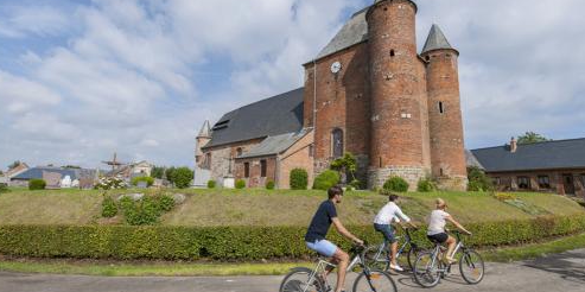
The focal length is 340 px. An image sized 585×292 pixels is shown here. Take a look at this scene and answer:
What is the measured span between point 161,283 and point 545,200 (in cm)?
2621

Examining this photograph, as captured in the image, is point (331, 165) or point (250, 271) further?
point (331, 165)

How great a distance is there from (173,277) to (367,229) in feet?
20.6

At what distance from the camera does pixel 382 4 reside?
2592 cm

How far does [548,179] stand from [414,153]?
29613 millimetres

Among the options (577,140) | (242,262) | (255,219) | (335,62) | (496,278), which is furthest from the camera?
(577,140)

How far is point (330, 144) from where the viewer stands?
2955 centimetres

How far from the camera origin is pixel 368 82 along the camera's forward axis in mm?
27643

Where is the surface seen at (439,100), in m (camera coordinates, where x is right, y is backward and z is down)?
(12.52, -28.69, -3.91)

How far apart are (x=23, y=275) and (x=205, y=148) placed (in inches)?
1441

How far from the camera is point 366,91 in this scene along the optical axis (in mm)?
27798

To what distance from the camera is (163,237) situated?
11.0m

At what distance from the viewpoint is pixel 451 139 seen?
91.3 feet

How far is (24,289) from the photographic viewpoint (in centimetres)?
777

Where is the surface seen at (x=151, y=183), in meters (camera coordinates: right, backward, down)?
(-12.31, -29.21, 3.23)

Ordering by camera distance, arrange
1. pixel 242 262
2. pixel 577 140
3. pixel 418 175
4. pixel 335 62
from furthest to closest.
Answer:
pixel 577 140 → pixel 335 62 → pixel 418 175 → pixel 242 262

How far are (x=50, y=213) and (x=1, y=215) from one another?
272 centimetres

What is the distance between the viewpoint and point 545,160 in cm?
4352

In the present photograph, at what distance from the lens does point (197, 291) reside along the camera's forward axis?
7.41 m

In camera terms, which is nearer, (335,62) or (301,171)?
(301,171)

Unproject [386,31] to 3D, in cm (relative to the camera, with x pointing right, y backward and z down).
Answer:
(716, -2558, -877)

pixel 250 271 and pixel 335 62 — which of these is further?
pixel 335 62

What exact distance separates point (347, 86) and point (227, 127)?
21.8 meters
